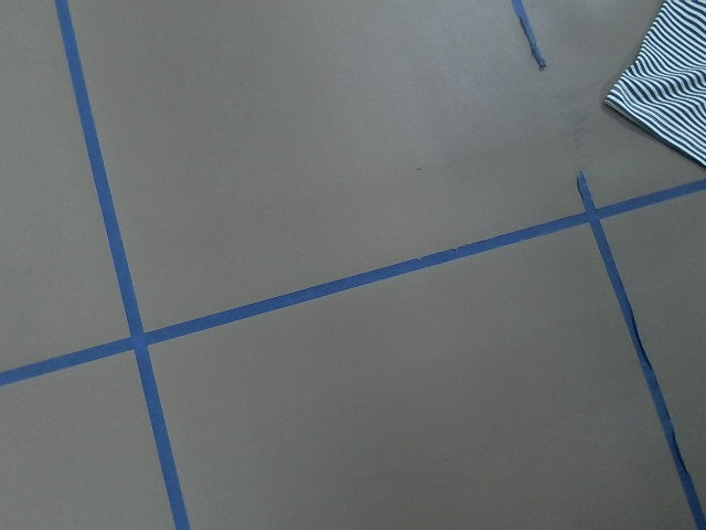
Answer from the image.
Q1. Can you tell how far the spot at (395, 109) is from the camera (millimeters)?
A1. 458 mm

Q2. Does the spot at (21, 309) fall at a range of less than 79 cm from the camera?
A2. Yes

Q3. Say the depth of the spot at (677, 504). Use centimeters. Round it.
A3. 43 cm

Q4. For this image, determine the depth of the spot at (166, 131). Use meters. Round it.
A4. 0.43 m

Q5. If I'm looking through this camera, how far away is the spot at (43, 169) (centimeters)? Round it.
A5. 41 cm

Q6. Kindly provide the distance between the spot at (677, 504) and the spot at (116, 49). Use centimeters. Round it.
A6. 61 cm

